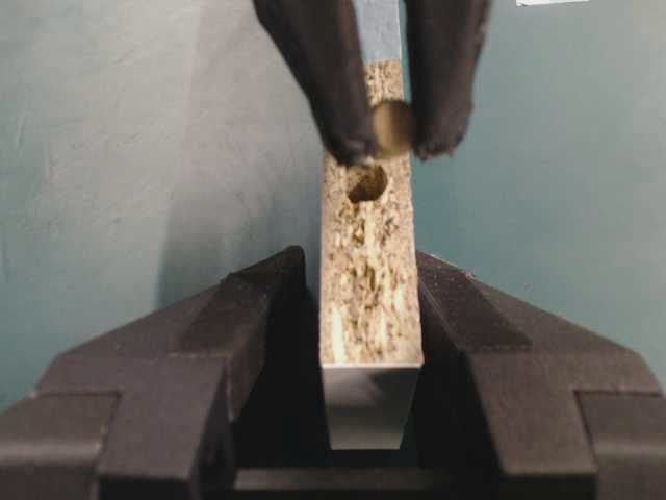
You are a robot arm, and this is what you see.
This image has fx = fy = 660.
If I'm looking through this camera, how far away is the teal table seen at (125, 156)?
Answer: around 163 mm
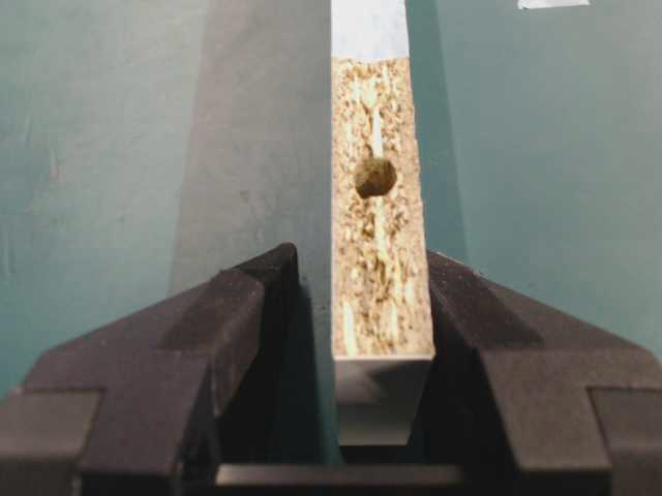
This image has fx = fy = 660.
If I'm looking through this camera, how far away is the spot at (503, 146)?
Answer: around 163 mm
